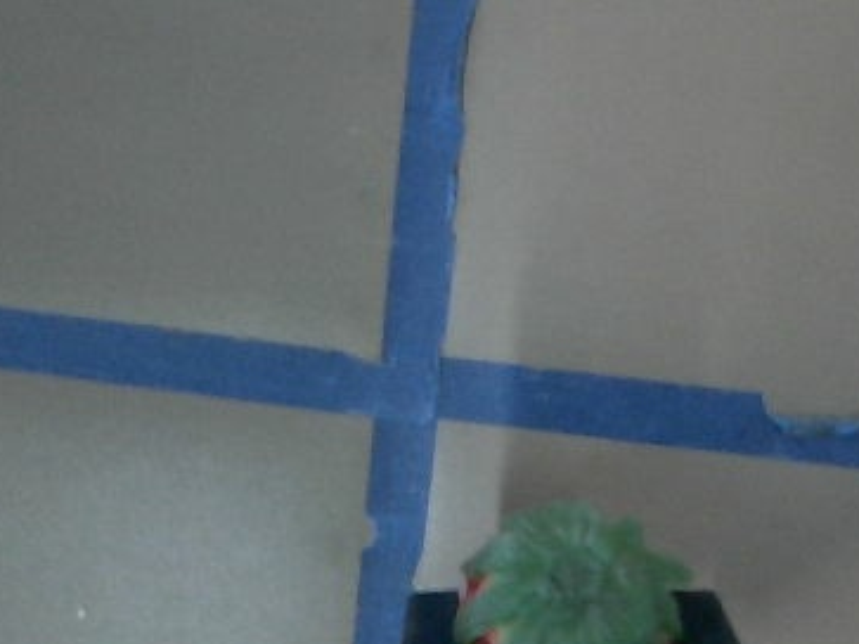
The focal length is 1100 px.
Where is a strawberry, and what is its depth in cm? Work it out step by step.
Location: (566, 623)
Edge pixels: (455, 626), (676, 642)
Span in pixels = √((676 - 455)² + (642 - 626)²) = 222 px
Real span ≈ 2.8 cm
Distance = focal length × real span / span in pixels = 1100 × 2.8 / 222 = 13.9 cm
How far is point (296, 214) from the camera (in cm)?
16.9
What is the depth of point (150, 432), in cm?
17.5
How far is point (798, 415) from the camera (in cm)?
16.5
